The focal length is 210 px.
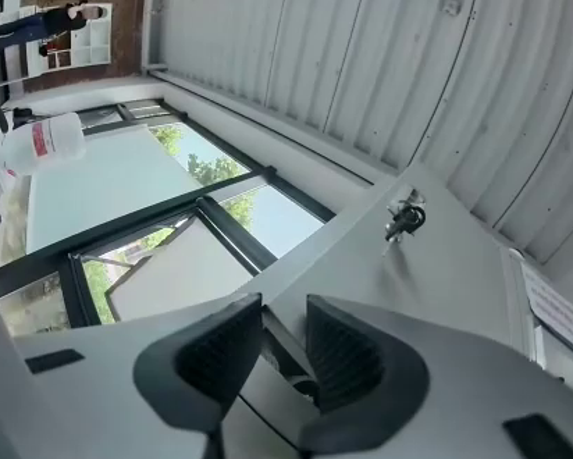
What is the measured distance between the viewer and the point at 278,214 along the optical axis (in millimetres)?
1511

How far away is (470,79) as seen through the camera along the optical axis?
30.70 inches

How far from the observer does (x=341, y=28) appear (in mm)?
1050

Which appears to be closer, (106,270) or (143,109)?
(106,270)

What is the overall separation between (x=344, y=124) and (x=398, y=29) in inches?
30.38

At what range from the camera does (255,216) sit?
1451mm

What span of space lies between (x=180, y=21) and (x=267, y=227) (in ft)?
11.091

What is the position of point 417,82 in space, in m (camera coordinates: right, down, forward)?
(0.834, -0.884, 0.981)

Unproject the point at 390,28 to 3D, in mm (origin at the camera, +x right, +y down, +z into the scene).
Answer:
(675, -1247, 882)

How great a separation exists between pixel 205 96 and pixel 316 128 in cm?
150.4

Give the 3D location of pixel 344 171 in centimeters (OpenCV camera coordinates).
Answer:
(40.1, -39.1, 138.0)

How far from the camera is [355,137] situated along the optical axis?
56.74 inches

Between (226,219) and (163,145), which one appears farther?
(163,145)

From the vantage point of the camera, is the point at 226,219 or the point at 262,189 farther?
the point at 262,189

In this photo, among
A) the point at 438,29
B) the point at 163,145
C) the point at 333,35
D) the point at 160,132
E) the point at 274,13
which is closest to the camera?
the point at 438,29

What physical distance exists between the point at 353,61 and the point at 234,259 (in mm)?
1544

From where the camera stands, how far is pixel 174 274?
3.610 ft

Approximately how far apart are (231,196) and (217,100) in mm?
1319

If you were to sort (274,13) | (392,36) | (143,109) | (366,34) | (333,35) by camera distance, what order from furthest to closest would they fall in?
(143,109) > (274,13) > (333,35) > (366,34) > (392,36)

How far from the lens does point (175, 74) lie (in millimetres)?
2572

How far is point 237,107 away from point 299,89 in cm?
67.7

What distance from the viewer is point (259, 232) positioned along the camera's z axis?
53.47 inches

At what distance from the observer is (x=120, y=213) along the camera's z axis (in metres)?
1.137
